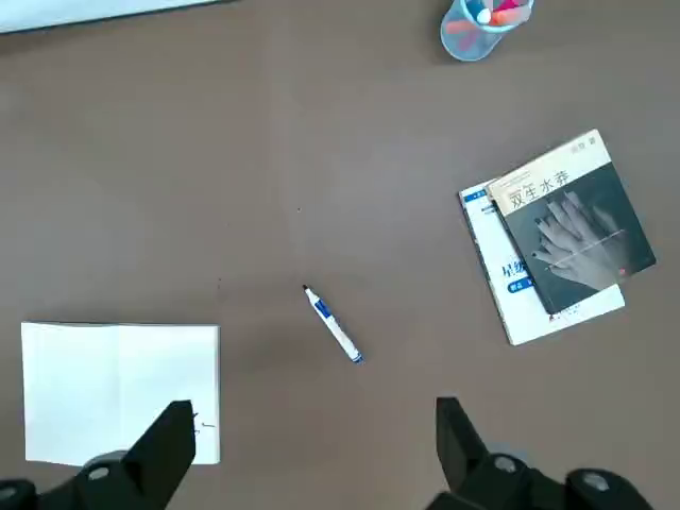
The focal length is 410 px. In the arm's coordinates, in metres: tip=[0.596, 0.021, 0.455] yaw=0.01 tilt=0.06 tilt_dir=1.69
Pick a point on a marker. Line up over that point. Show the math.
Marker: pixel (320, 307)
Going straight down, the gripper lands at: (338, 278)
Offset right in the picture: about -0.026 m
Offset up in the picture: about -0.040 m
Picture right, in the arm's axes = (cos(yaw), sin(yaw)) = (cos(0.01), sin(0.01)) = (1.000, 0.010)
Picture up, in the arm's axes = (-sin(yaw), cos(yaw)) = (-0.010, 1.000)
Move = offset right * picture right + offset up * picture up = -0.026 * (1.000, 0.010) + (-0.040) * (-0.010, 1.000) = (-0.026, -0.040) m
New position = tip + move = (0.596, 0.021) + (-0.026, -0.040) = (0.570, -0.019) m
Length of the move = sqrt((-0.026)^2 + (-0.040)^2) = 0.048 m
Lined up already (within 0.02 m)? 0.048 >= 0.02, so no
